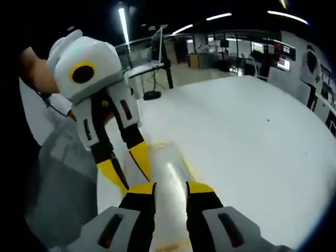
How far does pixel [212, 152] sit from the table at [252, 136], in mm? approximately 142 mm
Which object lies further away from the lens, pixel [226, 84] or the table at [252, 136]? pixel [226, 84]
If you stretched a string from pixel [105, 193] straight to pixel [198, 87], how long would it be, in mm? approximately 641 mm
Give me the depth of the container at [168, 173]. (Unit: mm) approximately 233 mm
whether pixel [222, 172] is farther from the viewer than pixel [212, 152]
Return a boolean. false
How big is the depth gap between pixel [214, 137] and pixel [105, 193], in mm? approximately 87 mm
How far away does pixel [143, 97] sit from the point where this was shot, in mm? approximately 562 mm
